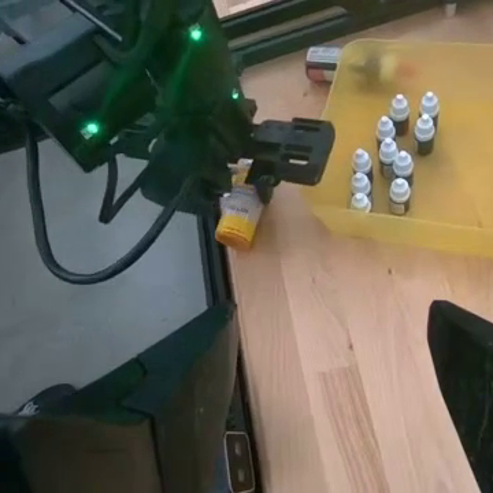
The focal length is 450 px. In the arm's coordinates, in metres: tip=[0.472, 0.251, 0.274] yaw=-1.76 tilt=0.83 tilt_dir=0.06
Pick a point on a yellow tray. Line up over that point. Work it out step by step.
Yellow tray: at (486, 206)
Going straight down, the gripper lands at: (405, 410)
Offset right in the picture ≈ 0.088 m
Offset up in the picture ≈ 0.175 m
Picture right, in the arm's axes = (cos(yaw), sin(yaw)) = (cos(-1.76), sin(-1.76)) = (-0.188, -0.982)
Picture up, in the arm's axes = (-sin(yaw), cos(yaw)) = (0.982, -0.188)
Move = offset right × picture right + offset up × picture up = 0.088 × (-0.188, -0.982) + 0.175 × (0.982, -0.188) = (0.155, -0.119) m
New position = tip + move = (0.472, 0.251) + (0.155, -0.119) = (0.627, 0.132) m
Length of the move = √(0.155² + (-0.119)²) = 0.195 m
Lined up before the move (within 0.02 m)? 0.195 ≥ 0.02, so no
